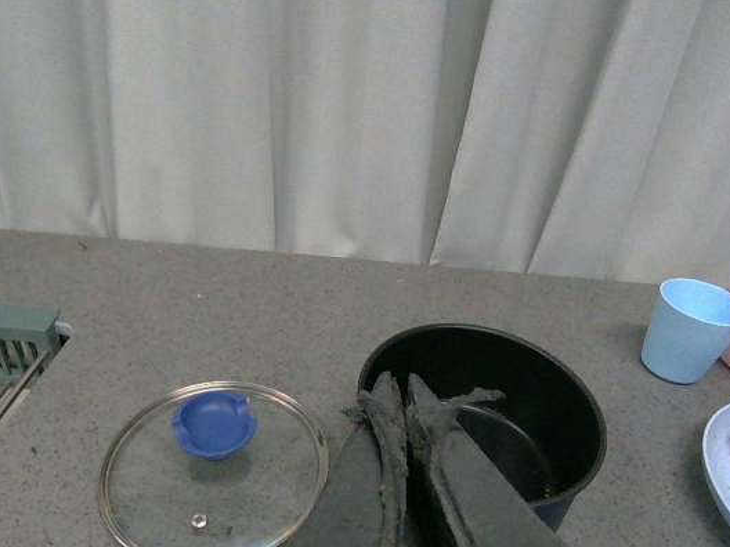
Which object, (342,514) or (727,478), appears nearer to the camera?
(342,514)

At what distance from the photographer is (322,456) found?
0.43 metres

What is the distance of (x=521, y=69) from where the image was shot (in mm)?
572

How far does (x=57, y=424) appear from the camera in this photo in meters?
0.44

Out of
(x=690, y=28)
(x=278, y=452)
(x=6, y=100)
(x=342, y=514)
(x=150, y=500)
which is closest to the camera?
(x=342, y=514)

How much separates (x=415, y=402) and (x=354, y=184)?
58.5 centimetres

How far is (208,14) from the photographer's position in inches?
21.95

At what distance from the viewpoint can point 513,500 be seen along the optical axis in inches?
2.72

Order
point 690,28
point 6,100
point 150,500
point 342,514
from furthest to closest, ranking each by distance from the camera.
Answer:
point 6,100, point 690,28, point 150,500, point 342,514

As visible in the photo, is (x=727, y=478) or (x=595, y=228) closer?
(x=727, y=478)

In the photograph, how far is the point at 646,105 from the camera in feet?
1.92

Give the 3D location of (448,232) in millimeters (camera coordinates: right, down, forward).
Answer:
(101, -49, 680)

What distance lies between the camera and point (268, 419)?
0.46 m

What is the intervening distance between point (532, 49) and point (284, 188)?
0.31 meters

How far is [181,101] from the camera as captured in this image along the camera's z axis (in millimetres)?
606

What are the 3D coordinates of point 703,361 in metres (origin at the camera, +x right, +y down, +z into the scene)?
(0.320, 0.084, 0.531)

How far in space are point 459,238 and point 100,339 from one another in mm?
423

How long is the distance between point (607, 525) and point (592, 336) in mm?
250

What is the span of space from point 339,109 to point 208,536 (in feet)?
1.46

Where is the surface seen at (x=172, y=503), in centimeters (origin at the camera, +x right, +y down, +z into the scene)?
(-13.8, 16.4, 38.2)

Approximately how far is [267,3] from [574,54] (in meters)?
0.32

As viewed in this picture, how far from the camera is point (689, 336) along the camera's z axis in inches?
20.38

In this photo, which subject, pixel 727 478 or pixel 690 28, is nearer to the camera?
pixel 727 478
